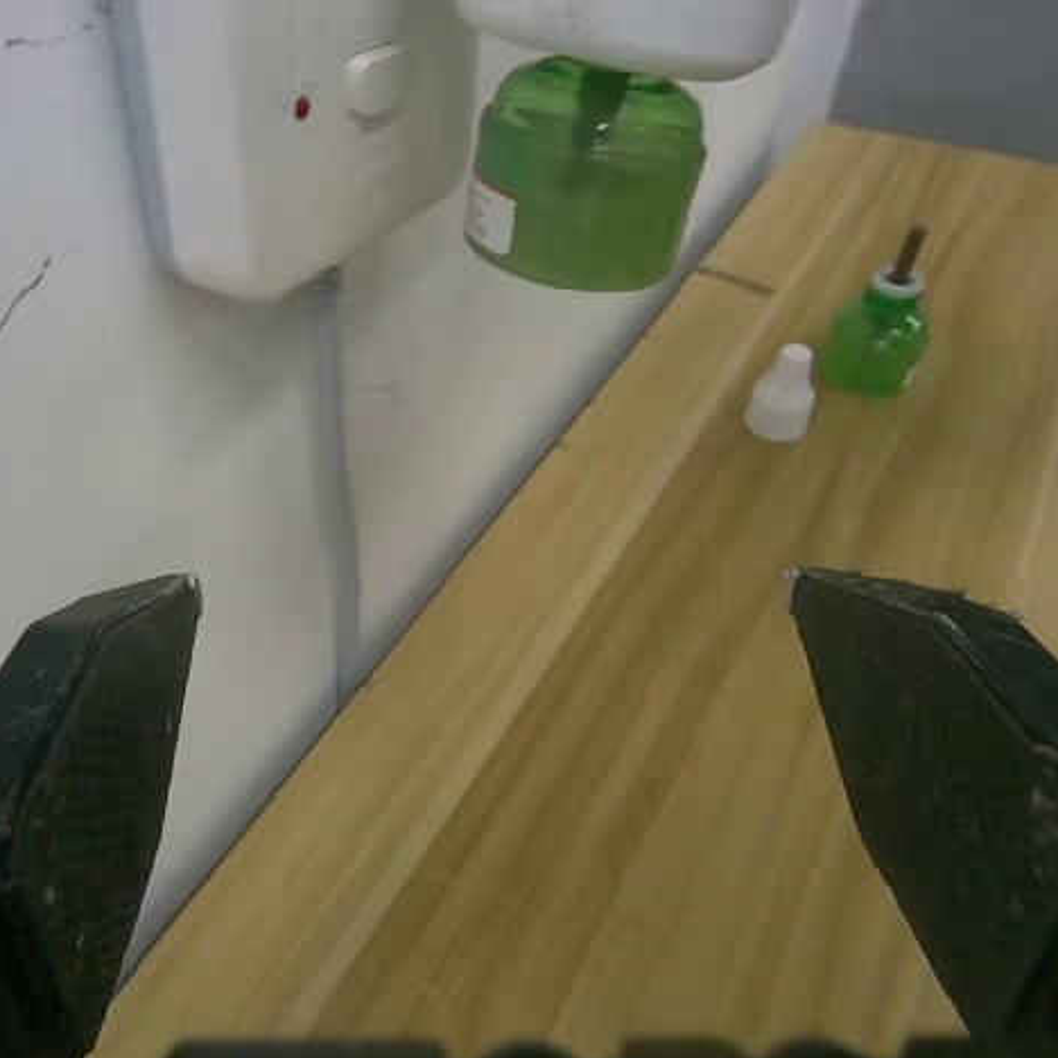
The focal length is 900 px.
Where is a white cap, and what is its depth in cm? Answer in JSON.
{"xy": [783, 394], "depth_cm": 40.3}
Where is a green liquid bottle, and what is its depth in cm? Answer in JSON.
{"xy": [588, 172], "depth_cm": 16.3}
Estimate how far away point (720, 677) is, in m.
0.321
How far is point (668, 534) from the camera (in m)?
0.374
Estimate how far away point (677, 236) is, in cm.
17.7
